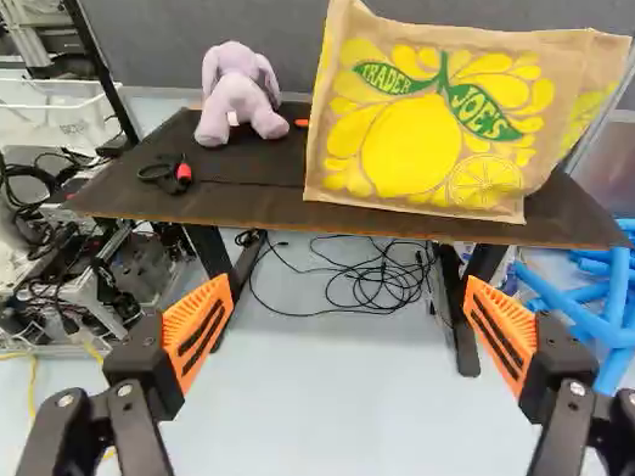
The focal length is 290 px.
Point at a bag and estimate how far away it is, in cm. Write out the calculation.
Position in the image: (438, 119)
Opposite edges: (314, 94), (580, 133)
Apparent span = √((580 − 314)² + (133 − 94)²) = 269 px
Real span ≈ 44.5 cm
Distance = focal length × real span ÷ apparent span = 290 × 44.5 ÷ 269 = 48.0 cm
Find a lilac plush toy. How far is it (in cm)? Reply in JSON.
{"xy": [237, 77], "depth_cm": 74.5}
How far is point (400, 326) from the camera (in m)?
1.069
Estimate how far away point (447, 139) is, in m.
0.514
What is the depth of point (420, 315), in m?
1.102
